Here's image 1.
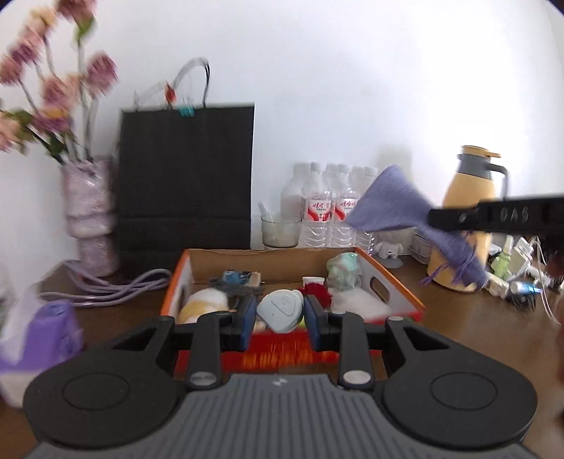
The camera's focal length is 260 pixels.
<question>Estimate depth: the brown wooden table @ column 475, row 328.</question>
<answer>That's 0.339 m.</answer>
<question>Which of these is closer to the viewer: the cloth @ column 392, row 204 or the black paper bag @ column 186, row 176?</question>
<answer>That would be the cloth.</answer>
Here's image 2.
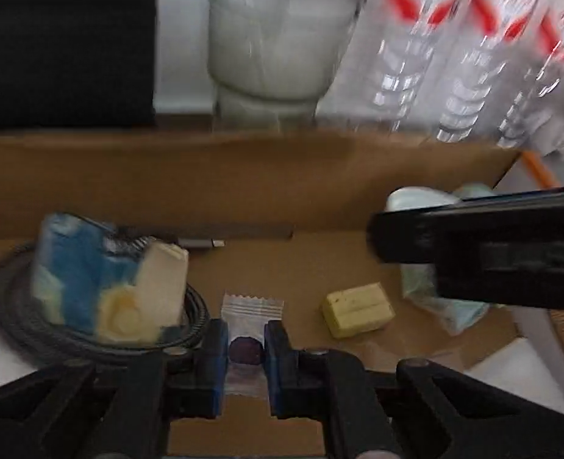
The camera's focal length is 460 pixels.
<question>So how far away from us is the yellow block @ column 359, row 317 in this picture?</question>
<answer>It's about 0.209 m away.</answer>
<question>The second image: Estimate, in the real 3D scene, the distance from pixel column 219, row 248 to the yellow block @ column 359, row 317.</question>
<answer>Estimated: 0.078 m.</answer>
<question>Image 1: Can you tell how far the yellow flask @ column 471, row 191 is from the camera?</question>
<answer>Roughly 0.417 m.</answer>
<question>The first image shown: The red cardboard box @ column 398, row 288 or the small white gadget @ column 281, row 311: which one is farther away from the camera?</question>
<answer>The red cardboard box is deeper.</answer>
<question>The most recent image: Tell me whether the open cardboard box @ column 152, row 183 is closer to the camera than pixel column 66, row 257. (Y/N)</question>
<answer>N</answer>
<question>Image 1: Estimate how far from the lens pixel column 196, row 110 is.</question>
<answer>0.389 m.</answer>
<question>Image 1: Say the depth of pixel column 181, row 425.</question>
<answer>I'd estimate 0.041 m.</answer>
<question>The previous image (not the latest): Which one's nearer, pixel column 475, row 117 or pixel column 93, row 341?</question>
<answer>The closer one is pixel column 93, row 341.</answer>
